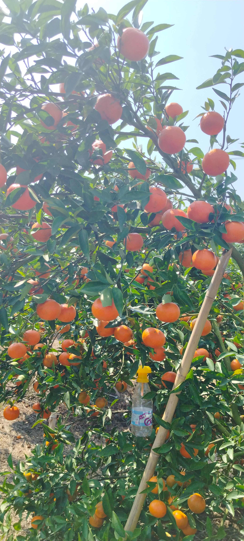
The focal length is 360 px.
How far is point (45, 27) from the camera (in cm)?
71.2
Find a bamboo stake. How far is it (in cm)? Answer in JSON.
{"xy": [178, 380], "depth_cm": 93.7}
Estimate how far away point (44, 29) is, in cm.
71.2
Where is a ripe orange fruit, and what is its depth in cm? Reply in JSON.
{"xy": [133, 44], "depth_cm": 75.2}
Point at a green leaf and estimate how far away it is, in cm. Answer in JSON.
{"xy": [84, 243], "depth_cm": 75.8}
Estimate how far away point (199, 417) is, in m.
1.03
